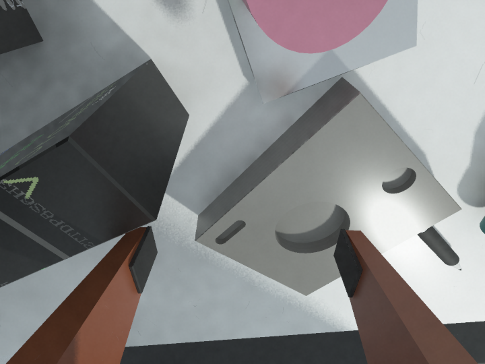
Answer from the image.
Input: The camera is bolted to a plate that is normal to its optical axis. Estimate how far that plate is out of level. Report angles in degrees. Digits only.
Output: 37
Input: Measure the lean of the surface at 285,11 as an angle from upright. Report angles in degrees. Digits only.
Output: 90
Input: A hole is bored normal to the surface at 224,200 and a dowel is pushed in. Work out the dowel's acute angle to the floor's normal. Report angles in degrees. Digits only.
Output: 90
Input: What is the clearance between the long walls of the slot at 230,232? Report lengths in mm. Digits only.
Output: 8
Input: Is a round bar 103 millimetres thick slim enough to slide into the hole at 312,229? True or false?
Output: False
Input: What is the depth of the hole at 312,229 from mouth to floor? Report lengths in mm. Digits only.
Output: 10
